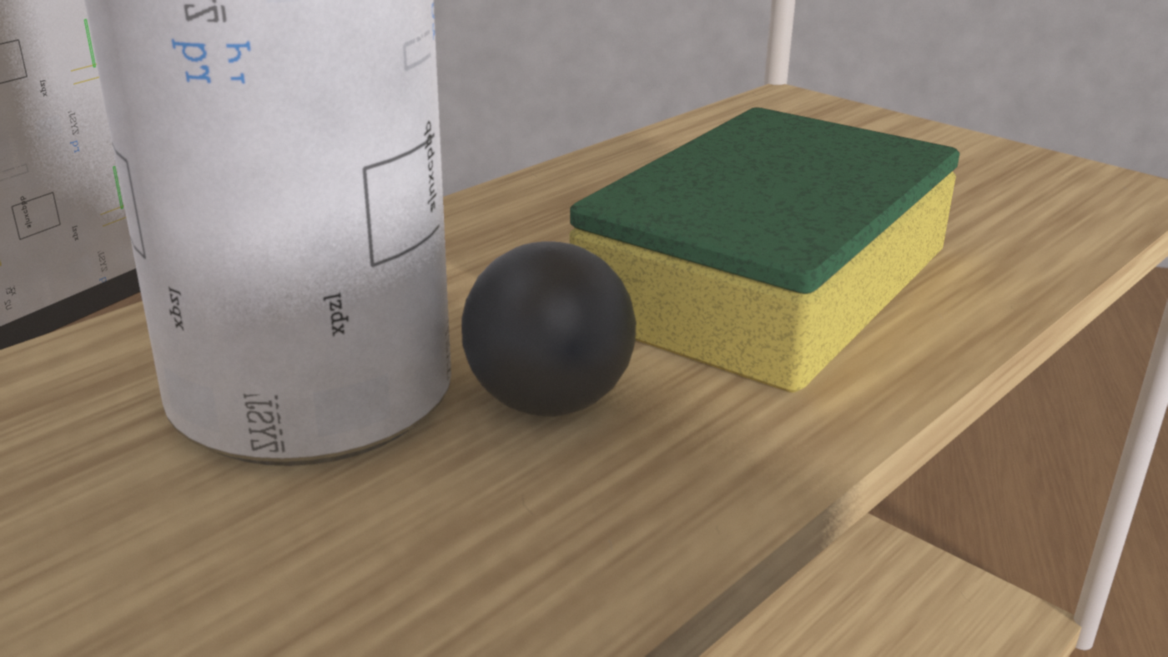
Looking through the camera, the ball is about 9.3 inches away.
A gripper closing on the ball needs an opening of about 1.5 inches.
